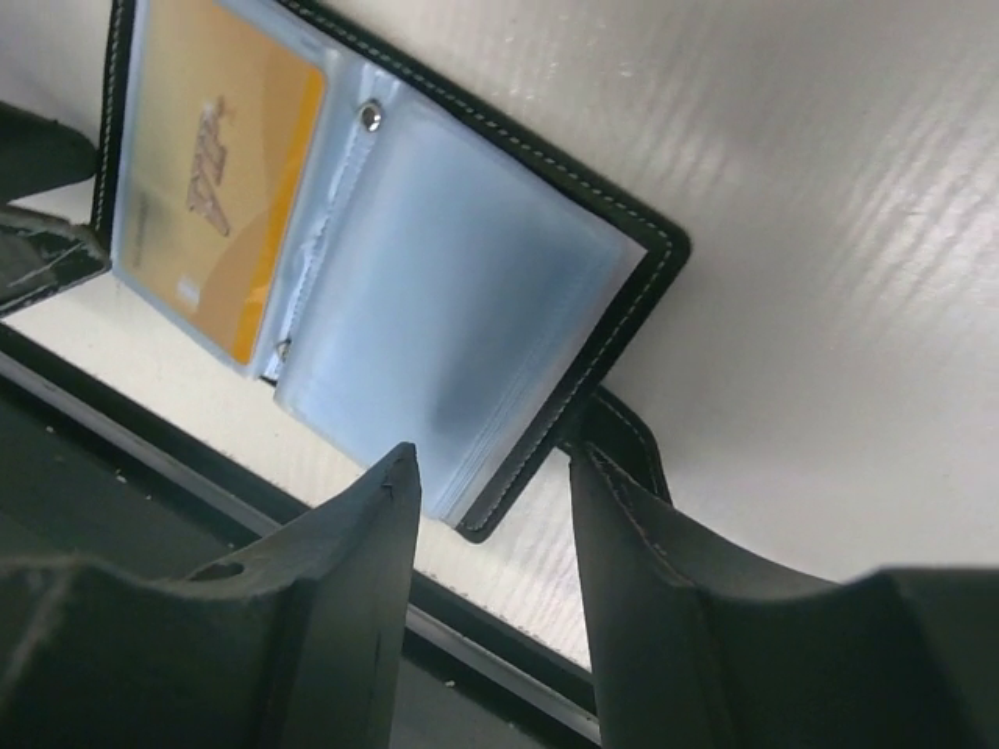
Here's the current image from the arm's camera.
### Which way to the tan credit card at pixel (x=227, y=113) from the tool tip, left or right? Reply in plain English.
Relative to the gripper, the tan credit card at pixel (x=227, y=113) is on the left.

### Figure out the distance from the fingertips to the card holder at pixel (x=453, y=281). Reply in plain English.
Straight-line range from the fingertips to the card holder at pixel (x=453, y=281): 4.3 cm.

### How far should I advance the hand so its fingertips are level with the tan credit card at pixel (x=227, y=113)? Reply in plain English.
The along-axis distance from the fingertips to the tan credit card at pixel (x=227, y=113) works out to 6.3 cm.

